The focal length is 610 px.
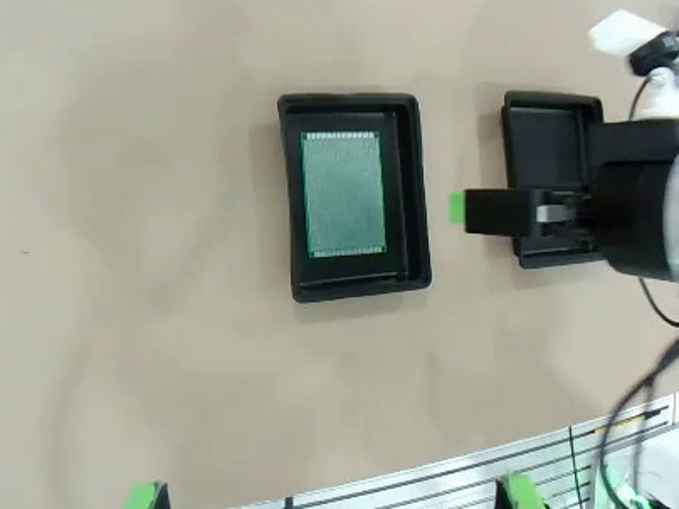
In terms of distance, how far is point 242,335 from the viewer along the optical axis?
55.9 centimetres

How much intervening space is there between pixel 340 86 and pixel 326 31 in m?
0.059

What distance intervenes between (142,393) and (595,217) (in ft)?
1.373

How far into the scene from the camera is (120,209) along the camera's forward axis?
20.54 inches

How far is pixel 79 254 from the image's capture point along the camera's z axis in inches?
20.13

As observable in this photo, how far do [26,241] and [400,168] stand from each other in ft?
1.201

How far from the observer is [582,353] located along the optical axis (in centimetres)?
68.3

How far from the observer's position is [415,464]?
24.35 inches

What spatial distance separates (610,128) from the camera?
321mm

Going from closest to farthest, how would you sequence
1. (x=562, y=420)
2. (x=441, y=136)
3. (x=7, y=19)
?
(x=7, y=19)
(x=441, y=136)
(x=562, y=420)

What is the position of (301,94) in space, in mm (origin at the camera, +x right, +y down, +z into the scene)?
(-34, -147, 542)

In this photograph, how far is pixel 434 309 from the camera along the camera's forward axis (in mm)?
620

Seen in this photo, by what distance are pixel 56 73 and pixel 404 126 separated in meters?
0.337

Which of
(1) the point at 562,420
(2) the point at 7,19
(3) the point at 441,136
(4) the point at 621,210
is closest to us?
(4) the point at 621,210

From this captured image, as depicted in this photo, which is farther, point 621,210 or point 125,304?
point 125,304

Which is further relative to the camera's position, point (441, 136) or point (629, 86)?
point (629, 86)

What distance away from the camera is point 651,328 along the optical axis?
0.719 metres

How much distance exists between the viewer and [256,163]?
22.02 inches

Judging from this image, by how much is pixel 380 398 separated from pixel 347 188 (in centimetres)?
21.5

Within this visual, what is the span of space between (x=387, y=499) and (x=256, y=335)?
35.5cm

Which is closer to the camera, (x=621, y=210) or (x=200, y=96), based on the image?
(x=621, y=210)

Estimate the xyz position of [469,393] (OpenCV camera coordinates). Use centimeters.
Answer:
(14.3, 15.1, 63.7)

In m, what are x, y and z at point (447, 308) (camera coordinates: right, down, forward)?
(0.114, 0.055, 0.624)
